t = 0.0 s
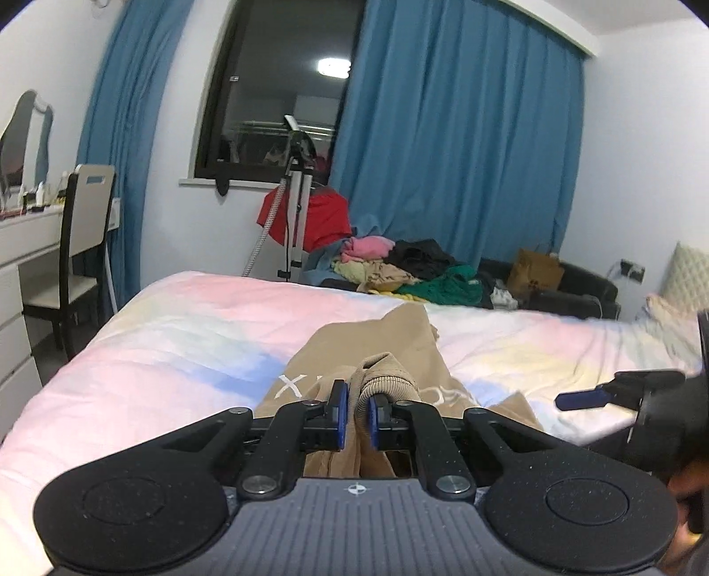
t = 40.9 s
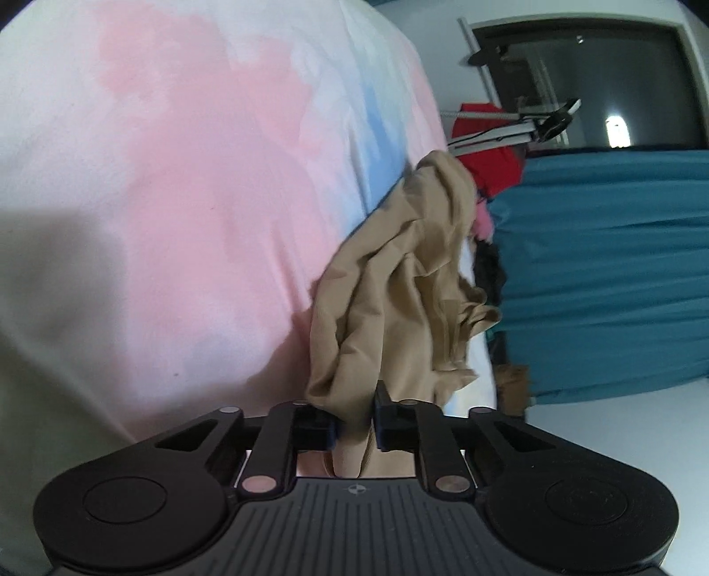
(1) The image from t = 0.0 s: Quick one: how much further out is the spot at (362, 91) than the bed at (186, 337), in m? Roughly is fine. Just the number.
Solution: 1.0
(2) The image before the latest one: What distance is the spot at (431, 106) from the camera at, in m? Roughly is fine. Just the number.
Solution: 1.5
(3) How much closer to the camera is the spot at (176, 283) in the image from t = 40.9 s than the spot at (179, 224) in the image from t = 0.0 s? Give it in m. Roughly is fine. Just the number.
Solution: 1.5
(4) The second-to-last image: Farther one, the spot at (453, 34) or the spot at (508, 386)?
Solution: spot at (453, 34)
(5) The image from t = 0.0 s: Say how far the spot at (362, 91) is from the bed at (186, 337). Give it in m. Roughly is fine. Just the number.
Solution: 1.5
